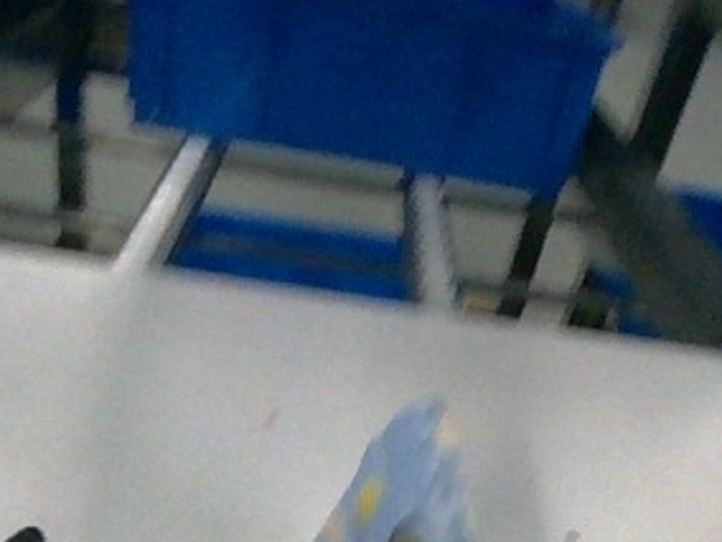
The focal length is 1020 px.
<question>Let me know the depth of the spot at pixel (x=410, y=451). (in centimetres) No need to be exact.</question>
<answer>30 centimetres.</answer>
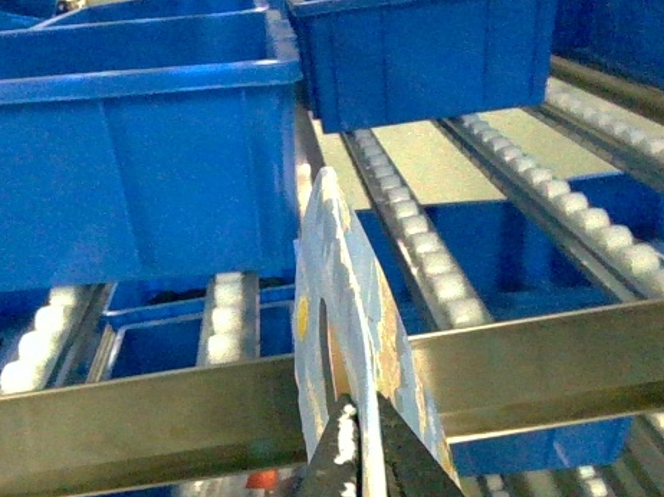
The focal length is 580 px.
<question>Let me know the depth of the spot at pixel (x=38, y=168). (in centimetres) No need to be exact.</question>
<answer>43 centimetres.</answer>
